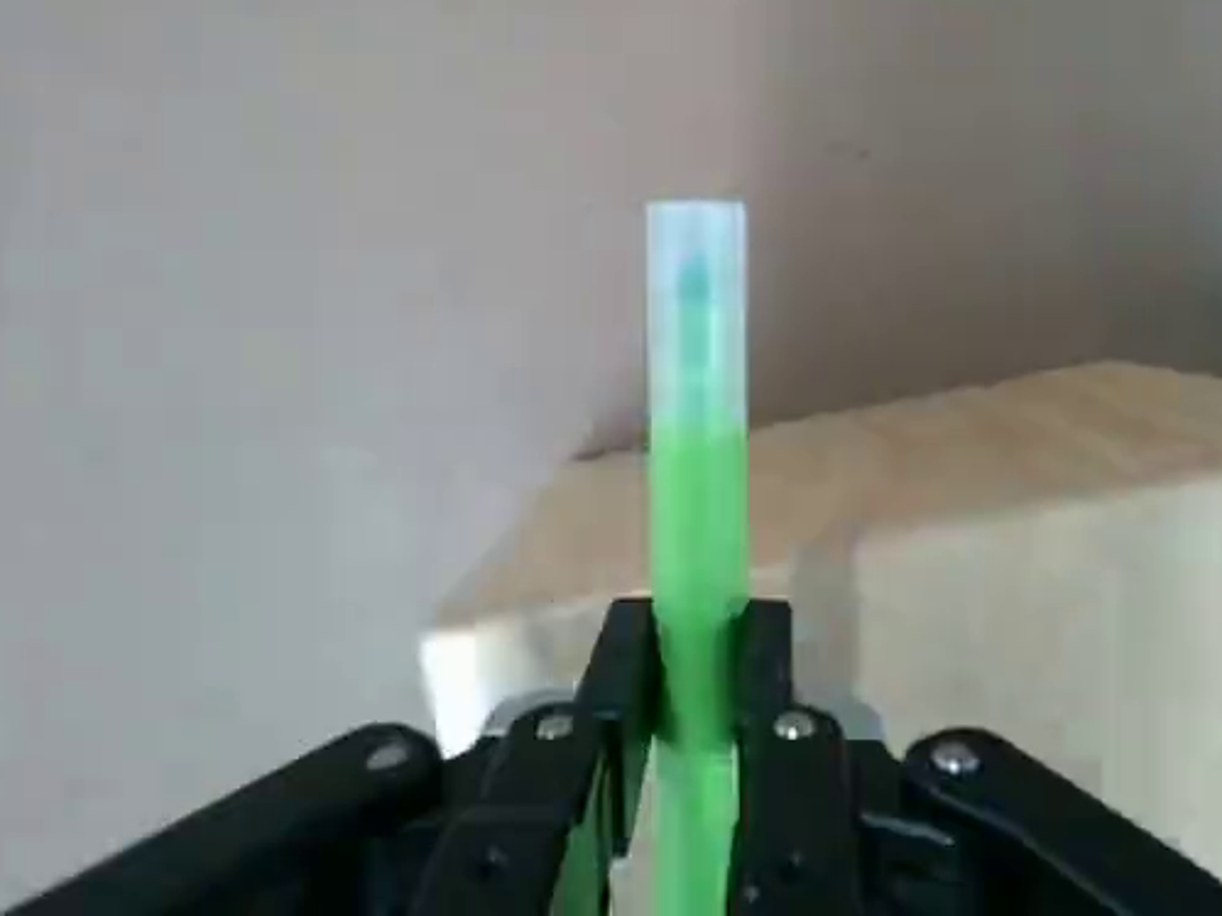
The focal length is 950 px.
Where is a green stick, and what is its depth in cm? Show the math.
Position in the image: (694, 454)
Endpoints: (647, 558), (748, 558)
Size in the image = 748 - 647 = 101 px
Real size ~ 1.6 cm
Distance = focal length * real size / size in the image = 950 * 1.6 / 101 = 15.0 cm
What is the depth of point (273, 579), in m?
0.433
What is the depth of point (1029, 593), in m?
0.236
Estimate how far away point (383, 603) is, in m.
0.435
